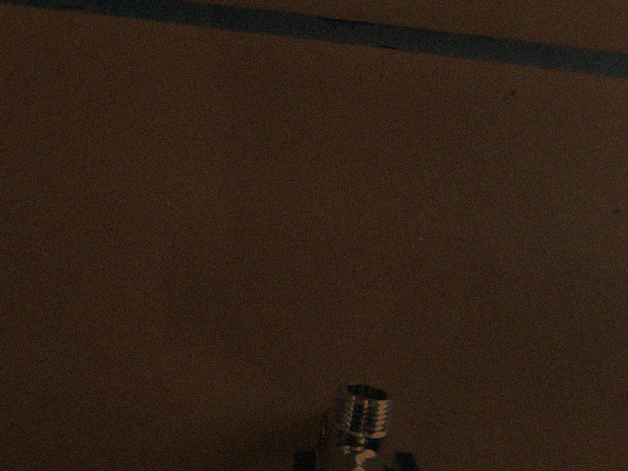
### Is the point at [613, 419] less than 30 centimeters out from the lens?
Yes.

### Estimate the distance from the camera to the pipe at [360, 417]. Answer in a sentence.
The picture puts the pipe at [360, 417] at a depth of 15.8 centimeters.

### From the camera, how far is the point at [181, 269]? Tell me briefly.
The scene depth at the point at [181, 269] is 19.0 centimeters.

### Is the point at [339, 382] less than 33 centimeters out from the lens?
Yes.

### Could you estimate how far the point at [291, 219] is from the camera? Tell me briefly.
The scene depth at the point at [291, 219] is 18.9 centimeters.

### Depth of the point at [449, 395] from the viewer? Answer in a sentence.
In this image, the depth of the point at [449, 395] is roughly 18.8 centimeters.

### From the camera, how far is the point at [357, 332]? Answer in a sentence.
Seen from the camera, the point at [357, 332] lies at a depth of 18.9 centimeters.

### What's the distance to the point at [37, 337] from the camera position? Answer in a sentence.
From where the picture was taken, the point at [37, 337] is about 19.2 centimeters away.

